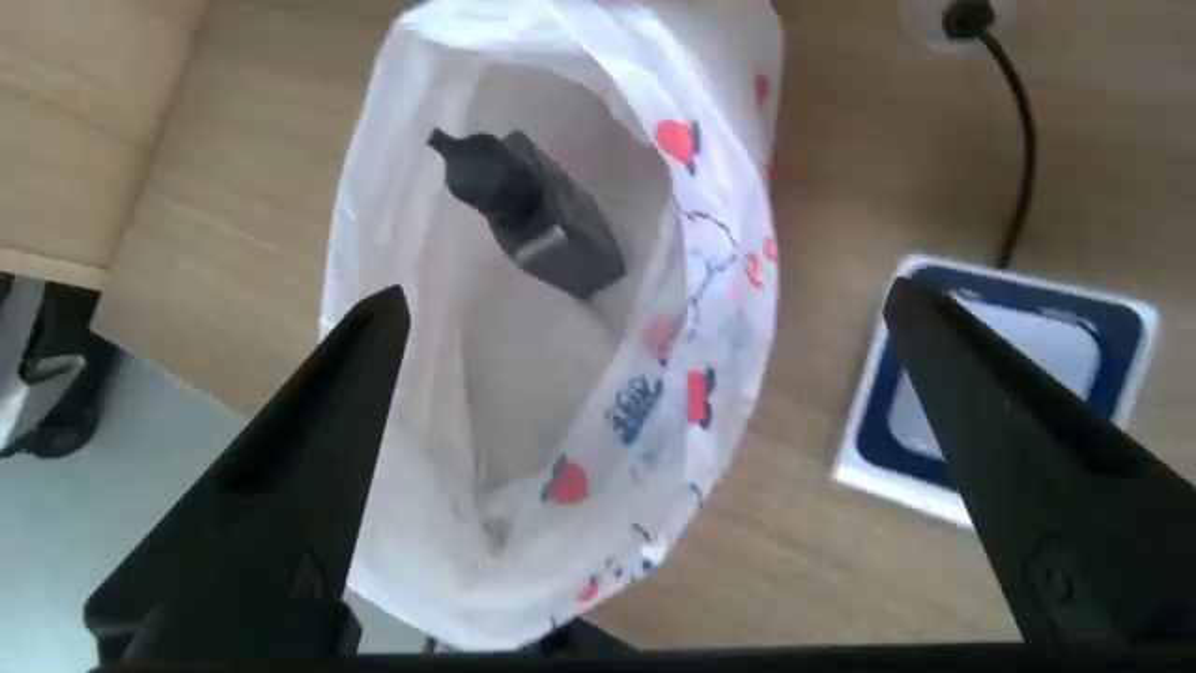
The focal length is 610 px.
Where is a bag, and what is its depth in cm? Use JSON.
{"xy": [570, 408], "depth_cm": 37.1}
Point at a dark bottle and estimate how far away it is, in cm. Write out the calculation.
Position in the image: (546, 221)
Edge pixels: (496, 237), (560, 169)
Apparent size = √((560 − 496)² + (237 − 169)²) = 93 px
Real size ≈ 4.6 cm
Depth = focal length × real size ÷ apparent size = 610 × 4.6 ÷ 93 = 30.2 cm
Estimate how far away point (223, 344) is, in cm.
48.5
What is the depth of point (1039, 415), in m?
0.081
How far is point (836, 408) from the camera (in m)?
0.322
